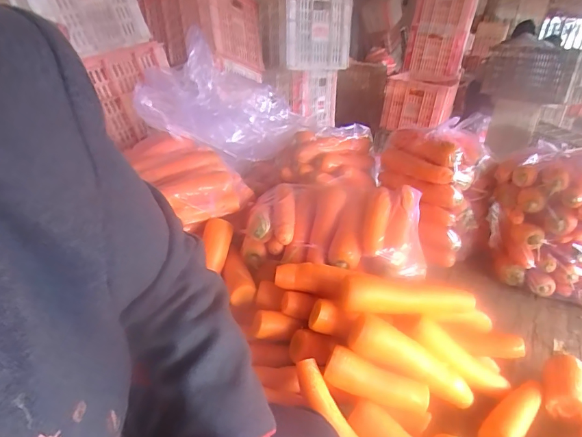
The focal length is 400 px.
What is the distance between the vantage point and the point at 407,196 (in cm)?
80.0

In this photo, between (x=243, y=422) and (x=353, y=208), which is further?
(x=353, y=208)

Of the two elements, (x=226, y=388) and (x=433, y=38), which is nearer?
(x=226, y=388)

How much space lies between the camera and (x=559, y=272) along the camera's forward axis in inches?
33.49

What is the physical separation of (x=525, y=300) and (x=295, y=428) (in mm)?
671

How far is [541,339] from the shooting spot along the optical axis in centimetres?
77.3

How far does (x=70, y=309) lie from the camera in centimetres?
22.9

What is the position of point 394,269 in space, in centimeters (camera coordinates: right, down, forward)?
(17.7, 8.7, 68.0)

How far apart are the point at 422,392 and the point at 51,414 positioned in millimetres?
487

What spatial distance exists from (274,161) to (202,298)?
2.266 ft

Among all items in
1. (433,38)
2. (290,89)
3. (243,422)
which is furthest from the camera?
(433,38)

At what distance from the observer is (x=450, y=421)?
1.931ft

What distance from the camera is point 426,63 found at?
2560 millimetres

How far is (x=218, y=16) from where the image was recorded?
55.10 inches

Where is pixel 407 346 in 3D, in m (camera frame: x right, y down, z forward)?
(0.168, 0.184, 0.572)

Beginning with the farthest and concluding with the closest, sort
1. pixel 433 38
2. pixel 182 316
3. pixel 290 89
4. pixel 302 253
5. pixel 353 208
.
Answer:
pixel 433 38
pixel 290 89
pixel 353 208
pixel 302 253
pixel 182 316

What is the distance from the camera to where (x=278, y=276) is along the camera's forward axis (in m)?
0.655

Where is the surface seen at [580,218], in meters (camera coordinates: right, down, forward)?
(0.579, -0.001, 0.795)

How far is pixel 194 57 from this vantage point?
2.982ft

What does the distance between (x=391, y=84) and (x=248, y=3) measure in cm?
98.6

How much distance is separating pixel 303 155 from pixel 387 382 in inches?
22.24

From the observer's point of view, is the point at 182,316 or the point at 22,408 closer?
the point at 22,408

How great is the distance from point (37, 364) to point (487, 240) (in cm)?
104.6
